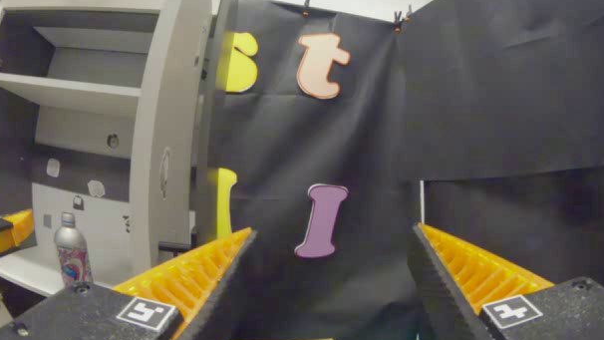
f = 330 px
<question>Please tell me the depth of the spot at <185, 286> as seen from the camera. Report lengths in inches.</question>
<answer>4.2 inches, roughly.</answer>
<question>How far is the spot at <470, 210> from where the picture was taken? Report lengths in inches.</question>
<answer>31.0 inches.</answer>
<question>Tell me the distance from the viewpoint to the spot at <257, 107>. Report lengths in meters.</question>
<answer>It's about 1.030 meters away.</answer>
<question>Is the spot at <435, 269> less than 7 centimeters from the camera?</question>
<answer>No.</answer>
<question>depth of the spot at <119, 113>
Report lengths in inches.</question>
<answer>It's 25.3 inches away.</answer>
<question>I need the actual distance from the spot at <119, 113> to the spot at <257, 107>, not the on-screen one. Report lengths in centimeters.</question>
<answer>I get 48.7 centimeters.</answer>
